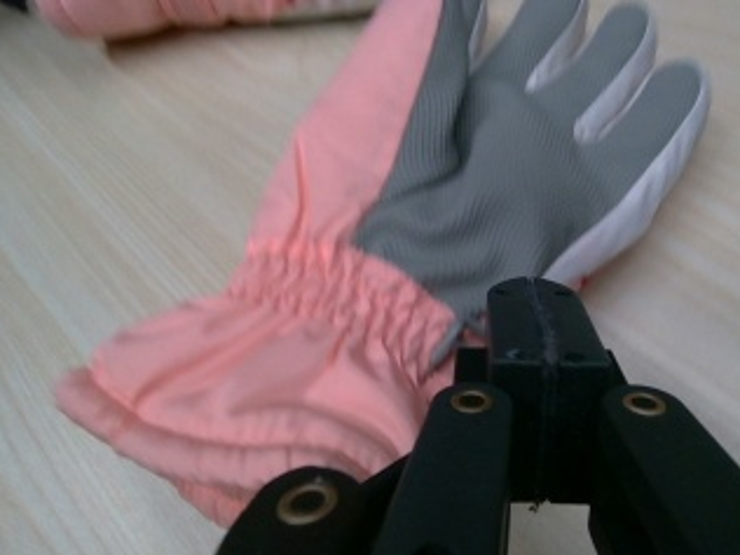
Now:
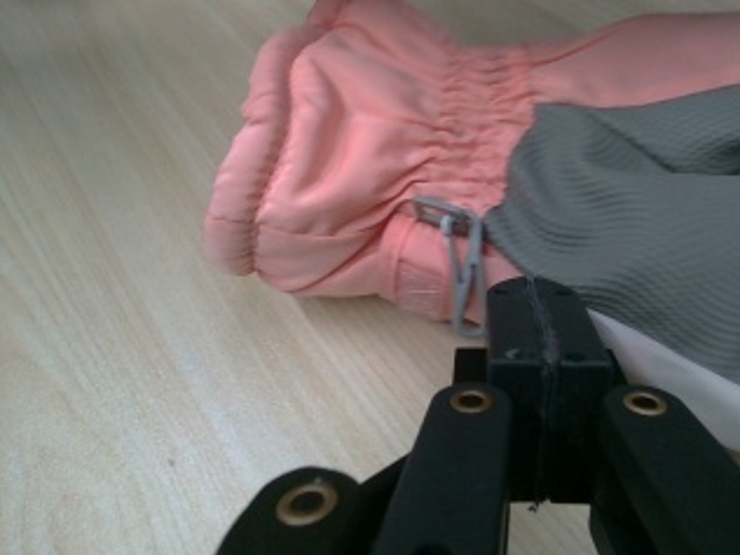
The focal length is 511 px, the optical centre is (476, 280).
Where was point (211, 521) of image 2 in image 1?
[50, 363]
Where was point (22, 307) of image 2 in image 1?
out of view
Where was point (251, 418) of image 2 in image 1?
[78, 297]
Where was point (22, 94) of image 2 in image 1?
out of view
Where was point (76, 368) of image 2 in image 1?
out of view
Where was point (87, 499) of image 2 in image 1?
out of view
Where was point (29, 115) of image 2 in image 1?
out of view
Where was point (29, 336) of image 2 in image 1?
out of view
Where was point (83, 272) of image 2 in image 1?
out of view
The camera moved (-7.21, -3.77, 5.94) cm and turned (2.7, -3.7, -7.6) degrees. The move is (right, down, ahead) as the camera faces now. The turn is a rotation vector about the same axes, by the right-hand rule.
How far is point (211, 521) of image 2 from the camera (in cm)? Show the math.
In image 1: (50, 363)
Lens distortion: small
Without the rotation = (50, 363) rotated by (-2.7, 3.7, 7.6) degrees = (92, 330)
Disparity in y = 330 - 521 = -191 px
Pixels from centre = 330 - 280 = 50 px
Depth = (focal length · move down - pixels from centre · move ahead) / disparity = (511 · (-3.77) - 50 · 5.94) / (-191) = (-1926.47 - 297) / (-191) = -2223.47 / (-191) = 11.6 cm
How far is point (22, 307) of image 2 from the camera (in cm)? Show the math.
In image 1: out of view, so can't triangulate
Depth by eye ≈ 14.9 cm
